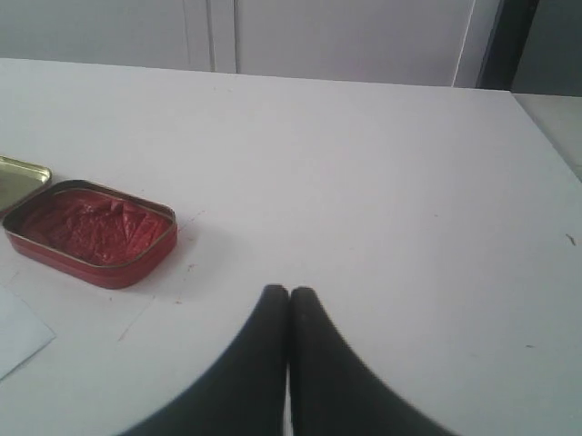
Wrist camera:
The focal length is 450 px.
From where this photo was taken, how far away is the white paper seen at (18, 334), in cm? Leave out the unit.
30.7
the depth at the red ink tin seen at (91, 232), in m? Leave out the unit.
0.377
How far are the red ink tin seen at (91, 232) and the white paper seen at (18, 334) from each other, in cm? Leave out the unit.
9.7
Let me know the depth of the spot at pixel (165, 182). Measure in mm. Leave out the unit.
459
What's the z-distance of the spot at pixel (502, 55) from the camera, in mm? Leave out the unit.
756
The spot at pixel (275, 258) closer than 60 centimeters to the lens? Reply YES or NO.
YES.
